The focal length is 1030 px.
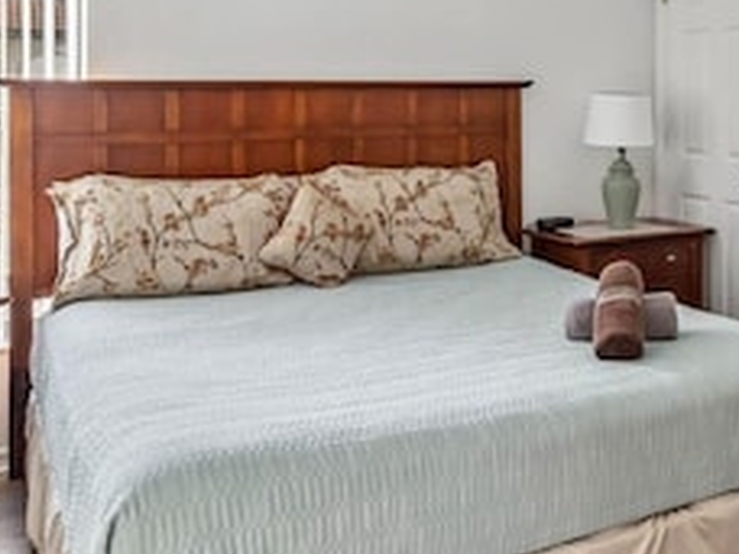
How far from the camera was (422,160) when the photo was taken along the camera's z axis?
4.28 metres

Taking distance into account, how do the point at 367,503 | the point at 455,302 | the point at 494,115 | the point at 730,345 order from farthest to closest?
1. the point at 494,115
2. the point at 455,302
3. the point at 730,345
4. the point at 367,503

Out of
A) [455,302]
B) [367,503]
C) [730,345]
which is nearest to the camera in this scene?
[367,503]

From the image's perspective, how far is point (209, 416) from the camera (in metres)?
2.25

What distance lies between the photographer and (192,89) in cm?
393

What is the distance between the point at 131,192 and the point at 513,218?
1635 mm

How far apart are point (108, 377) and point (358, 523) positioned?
81 centimetres

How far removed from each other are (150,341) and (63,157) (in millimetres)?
1177

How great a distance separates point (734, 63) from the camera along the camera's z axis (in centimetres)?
419

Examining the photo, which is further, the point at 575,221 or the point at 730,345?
the point at 575,221

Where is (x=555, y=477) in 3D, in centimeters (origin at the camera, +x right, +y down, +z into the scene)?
(41, 43, 225)

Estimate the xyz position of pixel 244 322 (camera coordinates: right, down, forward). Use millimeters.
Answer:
(-338, 119, 3145)

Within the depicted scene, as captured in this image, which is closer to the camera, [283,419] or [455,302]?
[283,419]

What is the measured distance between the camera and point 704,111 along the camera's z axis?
4.41m

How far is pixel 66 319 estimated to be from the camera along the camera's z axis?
3280mm

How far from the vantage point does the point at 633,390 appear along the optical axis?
2353mm

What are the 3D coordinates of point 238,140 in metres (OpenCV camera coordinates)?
(-0.47, -0.52, 4.01)

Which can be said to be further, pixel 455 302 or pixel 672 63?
pixel 672 63

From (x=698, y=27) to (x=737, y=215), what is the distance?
0.88 m

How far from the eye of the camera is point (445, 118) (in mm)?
4296

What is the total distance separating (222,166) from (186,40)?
488 mm

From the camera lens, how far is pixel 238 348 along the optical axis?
2845 mm

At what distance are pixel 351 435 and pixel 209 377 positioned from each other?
1.77ft
